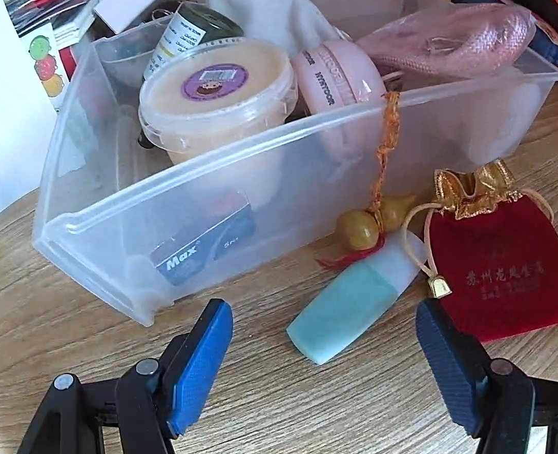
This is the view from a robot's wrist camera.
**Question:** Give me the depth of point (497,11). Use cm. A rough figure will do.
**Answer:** around 10cm

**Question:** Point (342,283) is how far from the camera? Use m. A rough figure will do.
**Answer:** around 0.12m

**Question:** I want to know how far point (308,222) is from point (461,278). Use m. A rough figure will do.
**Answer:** around 0.07m

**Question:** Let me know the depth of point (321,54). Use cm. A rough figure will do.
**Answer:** around 13cm

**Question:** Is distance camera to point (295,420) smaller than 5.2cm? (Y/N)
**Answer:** N

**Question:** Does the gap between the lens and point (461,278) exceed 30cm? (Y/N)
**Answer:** N

